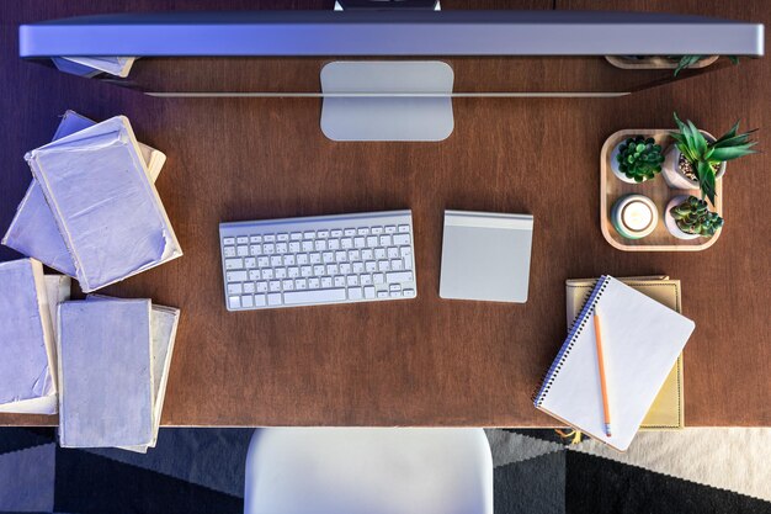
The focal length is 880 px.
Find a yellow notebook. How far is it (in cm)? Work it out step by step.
Pixel: (674, 381)
Edges: (618, 279), (682, 427)
Apparent size = √((682 - 618)² + (427 - 279)²) = 161 px
Actual size ≈ 22.1 cm
Distance from the camera = focal length × actual size / apparent size = 880 × 22.1 / 161 = 120.8 cm
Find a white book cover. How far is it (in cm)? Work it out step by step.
Pixel: (105, 203)
Edges: (74, 134), (136, 273)
Apparent size = √((136 - 74)² + (273 - 134)²) = 152 px
Actual size ≈ 20.5 cm
Distance from the camera = focal length × actual size / apparent size = 880 × 20.5 / 152 = 118.7 cm
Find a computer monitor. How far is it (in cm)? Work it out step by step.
Pixel: (389, 56)
Edges: (26, 56), (759, 56)
Apparent size = 759 - 26 = 733 px
Actual size ≈ 77.8 cm
Distance from the camera = focal length × actual size / apparent size = 880 × 77.8 / 733 = 93.4 cm
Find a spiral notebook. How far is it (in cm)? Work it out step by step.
Pixel: (625, 363)
Edges: (573, 427), (654, 300)
Apparent size = √((654 - 573)² + (427 - 300)²) = 151 px
Actual size ≈ 20.5 cm
Distance from the camera = focal length × actual size / apparent size = 880 × 20.5 / 151 = 119.5 cm
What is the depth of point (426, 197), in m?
1.264
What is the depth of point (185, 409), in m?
1.248
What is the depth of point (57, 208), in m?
1.192
